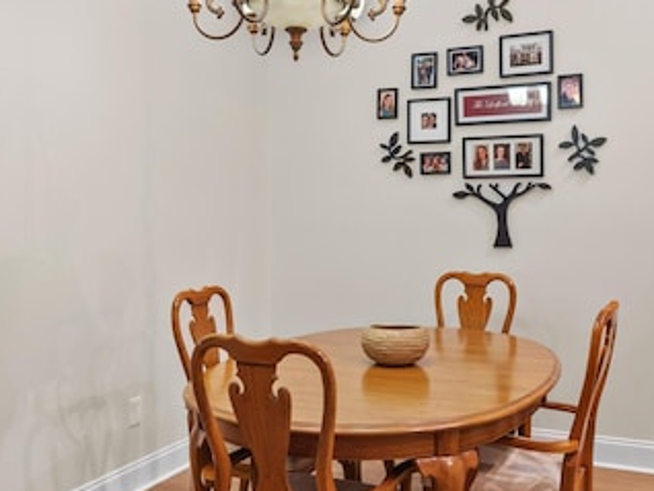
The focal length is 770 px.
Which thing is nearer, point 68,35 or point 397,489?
point 397,489

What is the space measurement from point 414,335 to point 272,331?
221 centimetres

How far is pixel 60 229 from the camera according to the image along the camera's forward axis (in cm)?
308

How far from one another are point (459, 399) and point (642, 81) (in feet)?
7.59

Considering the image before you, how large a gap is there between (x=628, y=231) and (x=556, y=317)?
556mm

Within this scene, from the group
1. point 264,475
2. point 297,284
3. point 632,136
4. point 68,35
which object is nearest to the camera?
point 264,475

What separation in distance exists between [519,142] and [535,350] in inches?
57.0

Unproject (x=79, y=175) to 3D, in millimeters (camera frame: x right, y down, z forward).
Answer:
(-1018, -287, 3170)

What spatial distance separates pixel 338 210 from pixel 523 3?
58.3 inches

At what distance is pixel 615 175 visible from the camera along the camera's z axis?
3736 mm

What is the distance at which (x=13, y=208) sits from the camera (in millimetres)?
2849

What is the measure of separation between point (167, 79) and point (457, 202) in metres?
1.62

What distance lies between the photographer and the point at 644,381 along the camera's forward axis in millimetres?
3720

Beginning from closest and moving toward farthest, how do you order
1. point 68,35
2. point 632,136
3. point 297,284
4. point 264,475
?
point 264,475
point 68,35
point 632,136
point 297,284

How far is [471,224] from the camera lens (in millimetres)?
4060

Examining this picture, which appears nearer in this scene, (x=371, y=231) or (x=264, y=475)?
(x=264, y=475)

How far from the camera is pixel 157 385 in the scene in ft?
12.0

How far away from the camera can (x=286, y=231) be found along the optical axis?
4.54 meters

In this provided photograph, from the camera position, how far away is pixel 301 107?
4.47 metres

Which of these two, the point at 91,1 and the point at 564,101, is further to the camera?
the point at 564,101

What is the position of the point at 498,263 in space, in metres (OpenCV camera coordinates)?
(0.90, 0.10, 3.99)

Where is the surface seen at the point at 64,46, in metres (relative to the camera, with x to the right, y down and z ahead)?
(-1.05, -0.80, 3.08)

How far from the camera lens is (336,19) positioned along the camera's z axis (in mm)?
2198
